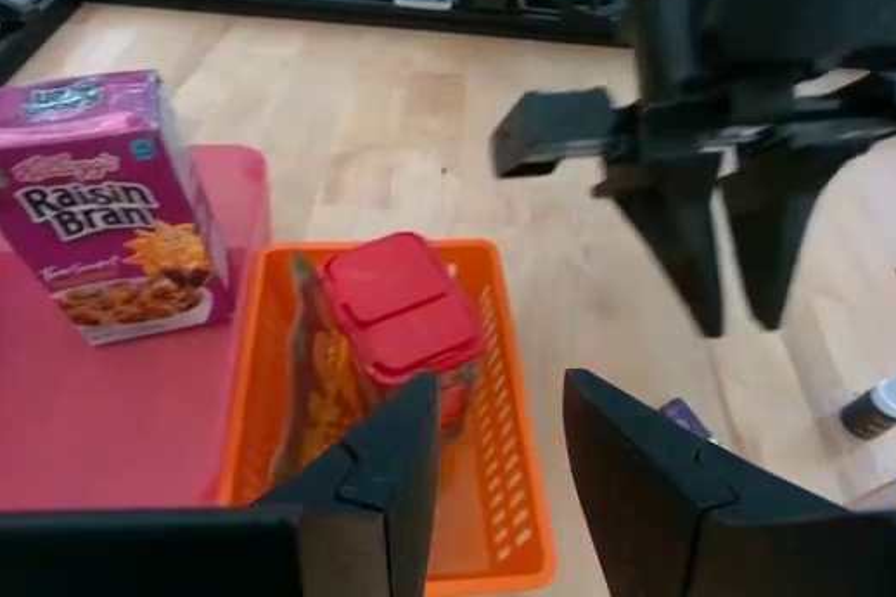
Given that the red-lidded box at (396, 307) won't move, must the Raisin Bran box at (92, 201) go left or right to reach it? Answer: right
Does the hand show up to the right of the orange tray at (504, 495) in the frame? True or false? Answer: false
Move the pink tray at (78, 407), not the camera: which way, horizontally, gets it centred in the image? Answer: right
